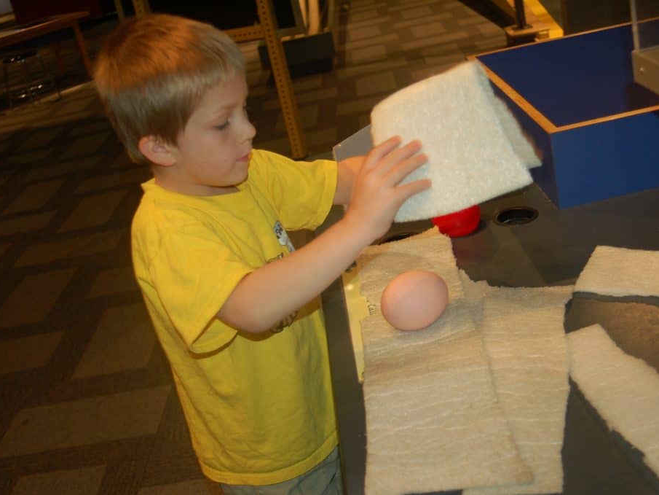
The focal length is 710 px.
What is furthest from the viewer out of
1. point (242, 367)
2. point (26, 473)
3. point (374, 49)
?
point (374, 49)

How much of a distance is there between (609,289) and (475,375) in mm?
206

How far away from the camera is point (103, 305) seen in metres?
2.30

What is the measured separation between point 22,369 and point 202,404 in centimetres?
137

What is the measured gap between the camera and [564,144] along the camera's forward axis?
95cm

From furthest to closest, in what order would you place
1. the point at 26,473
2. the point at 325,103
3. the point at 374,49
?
the point at 374,49, the point at 325,103, the point at 26,473

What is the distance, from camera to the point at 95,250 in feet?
8.89

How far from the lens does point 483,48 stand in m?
3.97

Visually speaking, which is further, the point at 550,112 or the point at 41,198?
the point at 41,198

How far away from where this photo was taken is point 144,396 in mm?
1821

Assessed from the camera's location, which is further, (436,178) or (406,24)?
(406,24)

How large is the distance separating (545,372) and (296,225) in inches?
18.3

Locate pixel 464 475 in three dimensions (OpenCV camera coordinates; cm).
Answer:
(11, 18, 57)

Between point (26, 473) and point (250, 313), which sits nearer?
point (250, 313)

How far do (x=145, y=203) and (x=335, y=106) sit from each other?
293 centimetres

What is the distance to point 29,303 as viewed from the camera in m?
2.43

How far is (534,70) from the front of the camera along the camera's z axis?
1.34 m

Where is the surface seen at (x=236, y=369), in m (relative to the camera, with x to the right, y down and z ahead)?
(-0.11, 0.15, 0.87)

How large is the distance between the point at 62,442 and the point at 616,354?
1.45 metres

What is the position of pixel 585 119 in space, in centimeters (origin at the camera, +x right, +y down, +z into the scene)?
(48, -24, 132)

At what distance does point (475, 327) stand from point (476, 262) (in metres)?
0.17

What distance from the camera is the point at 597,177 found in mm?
967

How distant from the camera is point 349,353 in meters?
0.77
